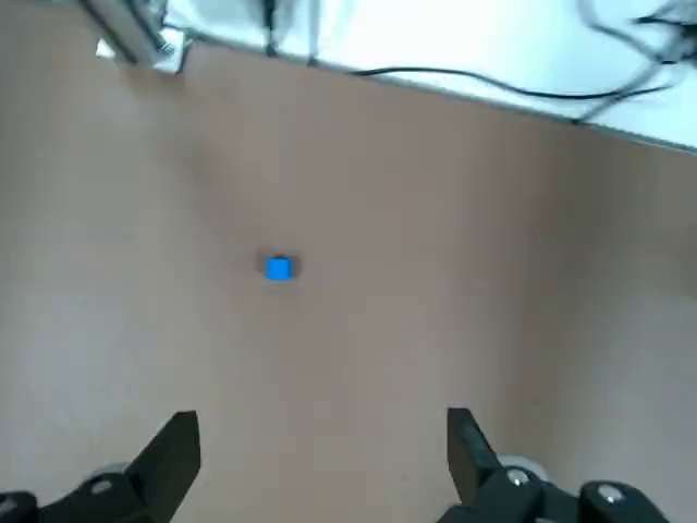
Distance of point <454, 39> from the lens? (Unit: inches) 18.1 inches
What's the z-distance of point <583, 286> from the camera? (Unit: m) 0.467 meters
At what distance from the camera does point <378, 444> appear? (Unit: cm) 44.5 centimeters
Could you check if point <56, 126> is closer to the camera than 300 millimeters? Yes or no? no
